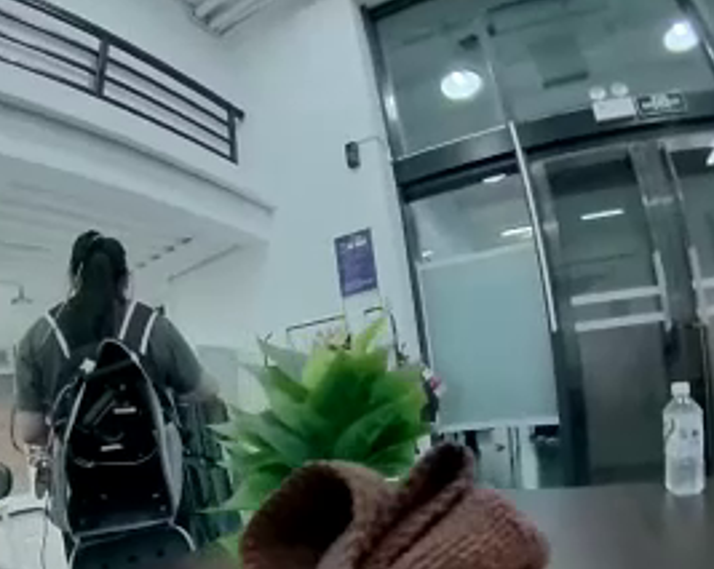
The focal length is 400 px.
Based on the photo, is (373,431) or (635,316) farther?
(635,316)

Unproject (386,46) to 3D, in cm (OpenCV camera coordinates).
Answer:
(26.4, -218.1, 365.6)

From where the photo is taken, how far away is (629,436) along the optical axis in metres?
2.21

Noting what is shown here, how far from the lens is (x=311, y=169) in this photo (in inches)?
128.69

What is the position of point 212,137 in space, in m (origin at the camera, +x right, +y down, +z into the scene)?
(-1.177, -1.265, 3.357)

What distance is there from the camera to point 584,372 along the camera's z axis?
242.9cm

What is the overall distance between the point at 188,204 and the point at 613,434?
3.17 m

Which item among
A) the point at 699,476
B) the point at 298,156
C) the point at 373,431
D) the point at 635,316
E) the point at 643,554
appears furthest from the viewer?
the point at 298,156

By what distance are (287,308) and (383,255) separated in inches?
33.72

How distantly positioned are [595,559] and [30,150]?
256.7 centimetres

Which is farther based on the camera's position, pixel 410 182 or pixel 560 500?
pixel 410 182

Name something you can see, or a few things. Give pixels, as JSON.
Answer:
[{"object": "rust-brown knitted cloth", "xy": [386, 538]}]

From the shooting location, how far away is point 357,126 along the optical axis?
316.1 cm

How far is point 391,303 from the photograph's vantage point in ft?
9.09

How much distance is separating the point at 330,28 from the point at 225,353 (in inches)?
116.55

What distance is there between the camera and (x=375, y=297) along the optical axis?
282.2 cm

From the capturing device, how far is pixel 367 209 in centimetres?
298.5

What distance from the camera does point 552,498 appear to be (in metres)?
0.68
